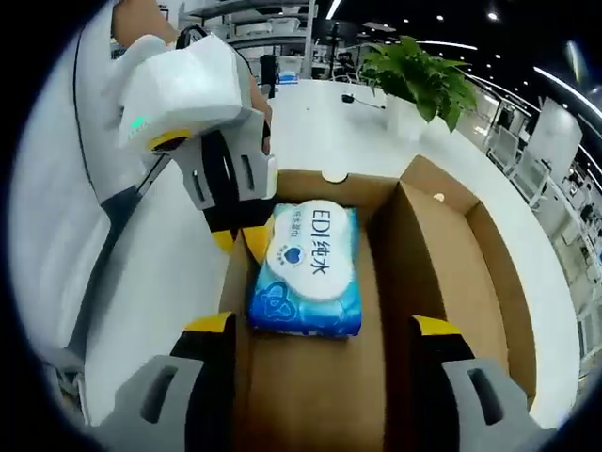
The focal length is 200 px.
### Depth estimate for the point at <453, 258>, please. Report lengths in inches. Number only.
6.2

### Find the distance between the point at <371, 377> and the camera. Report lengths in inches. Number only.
5.9

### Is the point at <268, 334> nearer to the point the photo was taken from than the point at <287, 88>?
Yes.

